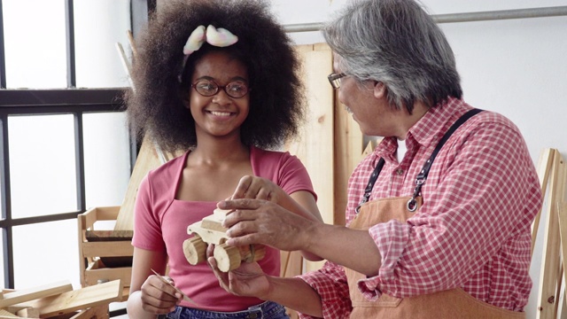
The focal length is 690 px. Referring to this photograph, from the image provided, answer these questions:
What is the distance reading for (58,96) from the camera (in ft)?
9.49

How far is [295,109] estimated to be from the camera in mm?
2168

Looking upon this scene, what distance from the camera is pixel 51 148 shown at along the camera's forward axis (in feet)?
9.64

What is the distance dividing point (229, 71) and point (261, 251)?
568 mm

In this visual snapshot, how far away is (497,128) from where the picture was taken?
1.33 metres

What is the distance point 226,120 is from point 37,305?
2.91ft

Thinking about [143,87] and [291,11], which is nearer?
[143,87]

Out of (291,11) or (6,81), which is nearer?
(6,81)

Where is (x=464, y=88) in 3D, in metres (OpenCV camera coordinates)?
(0.79, -0.31, 3.00)

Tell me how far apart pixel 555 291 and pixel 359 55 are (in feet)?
5.80

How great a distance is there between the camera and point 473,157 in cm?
131

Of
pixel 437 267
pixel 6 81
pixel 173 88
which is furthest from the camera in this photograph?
pixel 6 81

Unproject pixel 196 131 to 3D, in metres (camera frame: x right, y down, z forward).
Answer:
(-0.26, -0.08, 2.02)

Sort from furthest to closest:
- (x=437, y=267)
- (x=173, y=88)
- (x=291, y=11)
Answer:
(x=291, y=11)
(x=173, y=88)
(x=437, y=267)

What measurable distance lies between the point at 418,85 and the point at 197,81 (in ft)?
2.22

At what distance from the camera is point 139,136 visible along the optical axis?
2.59 meters

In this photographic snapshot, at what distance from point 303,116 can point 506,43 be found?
113cm

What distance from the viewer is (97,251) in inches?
102

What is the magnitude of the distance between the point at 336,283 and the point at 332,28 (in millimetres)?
620

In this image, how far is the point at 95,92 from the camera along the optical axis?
121 inches

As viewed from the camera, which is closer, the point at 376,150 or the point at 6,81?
the point at 376,150

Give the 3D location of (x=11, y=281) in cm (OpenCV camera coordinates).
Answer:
(-108, 48, 274)

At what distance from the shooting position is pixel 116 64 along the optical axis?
3270 mm
